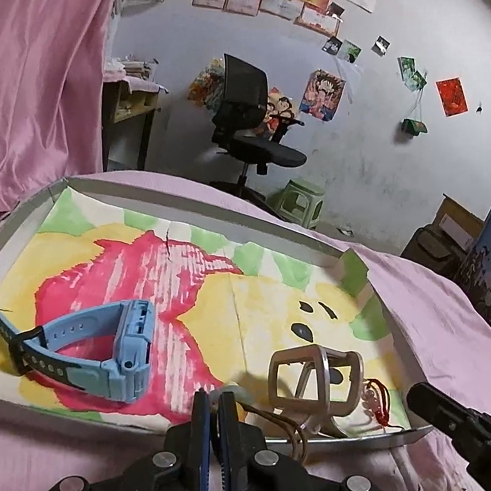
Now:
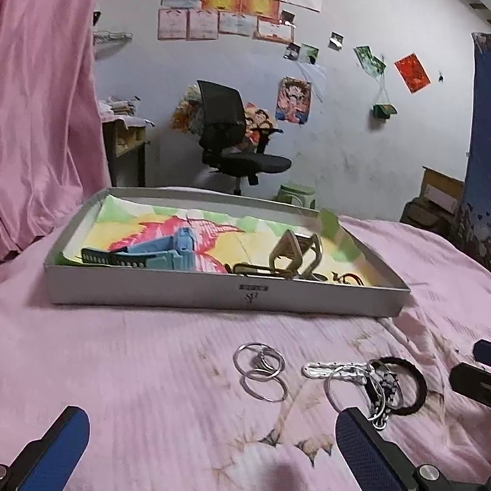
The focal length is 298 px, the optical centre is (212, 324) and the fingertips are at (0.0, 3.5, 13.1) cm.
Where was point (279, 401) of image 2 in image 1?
out of view
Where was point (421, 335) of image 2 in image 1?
[435, 483]
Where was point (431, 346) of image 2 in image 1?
out of view
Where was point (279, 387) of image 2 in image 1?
out of view
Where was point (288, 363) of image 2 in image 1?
out of view
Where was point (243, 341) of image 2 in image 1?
out of view
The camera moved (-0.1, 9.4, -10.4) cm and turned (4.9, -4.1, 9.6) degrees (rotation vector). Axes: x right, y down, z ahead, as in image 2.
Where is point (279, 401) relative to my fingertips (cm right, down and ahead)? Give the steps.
Same point in image 1: out of view, so can't triangulate
Depth ≈ 16.2 cm
Right of the camera ≈ 3.8 cm
Down from the camera ≈ 4.4 cm
Offset = (right, down, depth) − fingertips = (3.8, 4.4, 16.2) − (0.0, 3.5, 13.1) = (3.8, 0.9, 3.1) cm
Between the fingers? no
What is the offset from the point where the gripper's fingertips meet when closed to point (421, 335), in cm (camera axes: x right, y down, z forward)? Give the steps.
Same point in image 1: (435, 483)
Lens distortion: too large to triangulate
Depth ≈ 23.7 cm
Right of the camera ≈ 20.3 cm
Down from the camera ≈ 1.0 cm
Offset = (right, down, depth) − fingertips = (20.3, 1.0, 23.7) − (0.0, 3.5, 13.1) = (20.3, -2.5, 10.6) cm
Between the fingers? no
